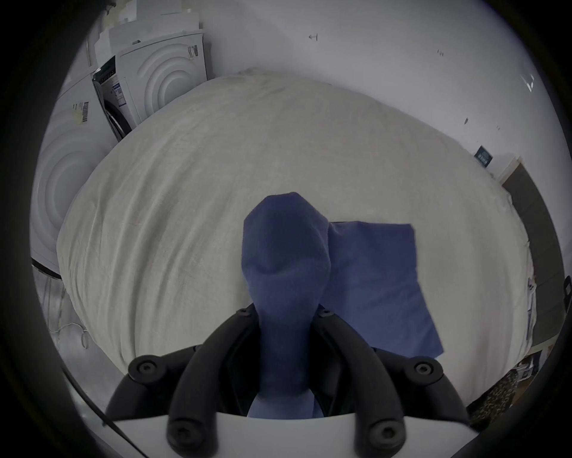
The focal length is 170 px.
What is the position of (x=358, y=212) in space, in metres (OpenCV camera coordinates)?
(0.105, -0.025, 0.232)

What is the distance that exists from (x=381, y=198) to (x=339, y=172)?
0.274 feet

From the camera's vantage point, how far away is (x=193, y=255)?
0.19 metres

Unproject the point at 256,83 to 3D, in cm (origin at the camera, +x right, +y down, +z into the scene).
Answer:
(-12.3, -59.6, 51.2)

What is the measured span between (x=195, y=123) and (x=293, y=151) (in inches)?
10.96

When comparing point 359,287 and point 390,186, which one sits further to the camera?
point 390,186

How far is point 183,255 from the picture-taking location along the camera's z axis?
187 millimetres

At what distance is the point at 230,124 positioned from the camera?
1.063 feet

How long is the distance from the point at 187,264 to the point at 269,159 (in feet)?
0.67

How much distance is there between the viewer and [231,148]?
0.28 m

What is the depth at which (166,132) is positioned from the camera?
12.54 inches

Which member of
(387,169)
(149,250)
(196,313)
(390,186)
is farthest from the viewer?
(387,169)

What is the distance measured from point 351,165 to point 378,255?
174 millimetres

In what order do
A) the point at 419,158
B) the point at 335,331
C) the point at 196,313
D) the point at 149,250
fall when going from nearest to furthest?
the point at 335,331 < the point at 196,313 < the point at 149,250 < the point at 419,158

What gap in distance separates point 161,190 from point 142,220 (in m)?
0.06

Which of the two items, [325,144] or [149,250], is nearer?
[149,250]

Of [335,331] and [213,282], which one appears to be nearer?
[335,331]

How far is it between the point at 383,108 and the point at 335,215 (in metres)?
0.68

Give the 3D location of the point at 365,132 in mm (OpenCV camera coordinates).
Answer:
(202, -247, 353)

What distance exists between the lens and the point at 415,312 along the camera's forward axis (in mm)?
152

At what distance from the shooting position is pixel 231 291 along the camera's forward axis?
17.4 centimetres

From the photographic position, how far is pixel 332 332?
0.218 feet

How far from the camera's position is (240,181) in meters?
0.24
